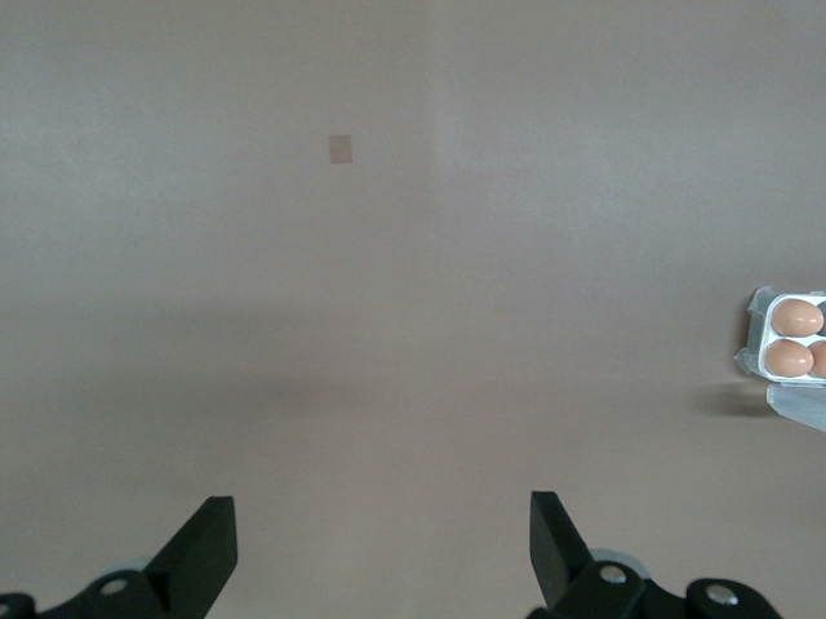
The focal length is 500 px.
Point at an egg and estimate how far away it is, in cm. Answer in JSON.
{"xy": [795, 319], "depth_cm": 53.3}
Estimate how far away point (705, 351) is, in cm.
58.6
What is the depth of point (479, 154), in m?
0.546
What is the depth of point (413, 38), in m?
0.526
